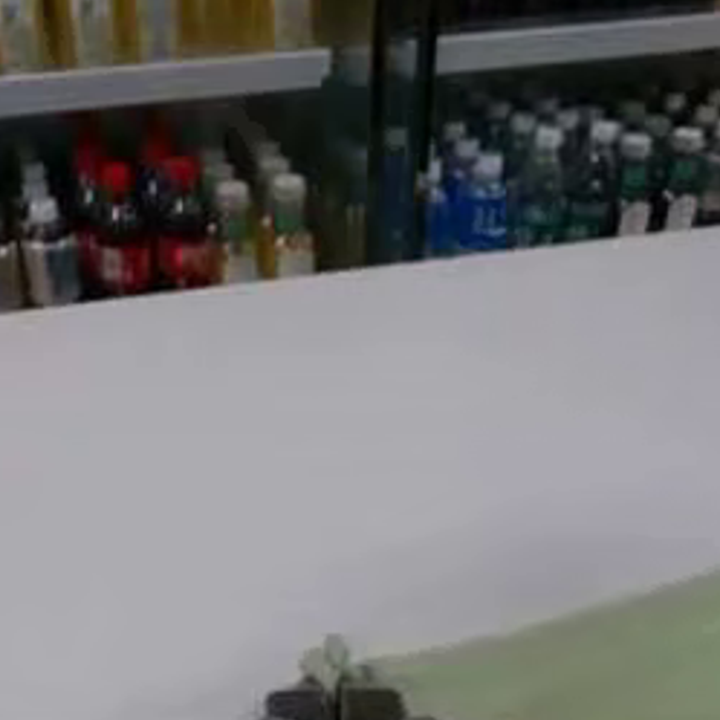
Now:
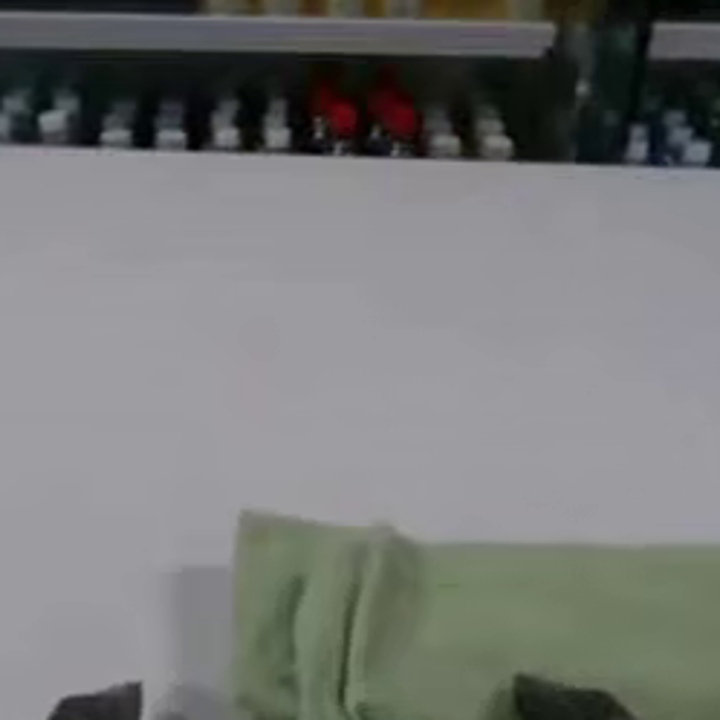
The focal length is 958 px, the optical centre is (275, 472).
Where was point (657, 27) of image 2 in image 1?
[438, 45]
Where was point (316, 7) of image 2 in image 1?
[62, 58]
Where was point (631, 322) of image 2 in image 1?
[705, 507]
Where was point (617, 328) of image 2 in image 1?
[695, 523]
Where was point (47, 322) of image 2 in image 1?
out of view
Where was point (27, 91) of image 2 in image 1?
out of view
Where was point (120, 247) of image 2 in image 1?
out of view
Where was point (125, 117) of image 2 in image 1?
out of view
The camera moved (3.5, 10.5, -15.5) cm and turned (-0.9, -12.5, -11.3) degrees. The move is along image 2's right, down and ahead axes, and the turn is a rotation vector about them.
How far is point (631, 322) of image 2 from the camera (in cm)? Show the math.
In image 1: (705, 507)
Lens distortion: small
Corrected for the turn = (705, 507) rotated by (0.9, 12.5, 11.3) degrees = (969, 613)
Disparity in x = 969 - 631 = 338 px
Pixels from centre = 969 - 275 = 694 px
Depth = (focal length * move right - pixels from centre * move ahead) / disparity = (958 * 3.5 - 694 * (-15.5)) / 338 = (3353 - (-10757)) / 338 = 14110 / 338 = 41.7 cm
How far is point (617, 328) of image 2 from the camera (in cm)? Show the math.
In image 1: (695, 523)
Lens distortion: small
Corrected for the turn = (695, 523) rotated by (0.9, 12.5, 11.3) degrees = (953, 628)
Disparity in x = 953 - 617 = 336 px
Pixels from centre = 953 - 275 = 678 px
Depth = (focal length * move right - pixels from centre * move ahead) / disparity = (958 * 3.5 - 678 * (-15.5)) / 336 = (3353 - (-10509)) / 336 = 13862 / 336 = 41.3 cm
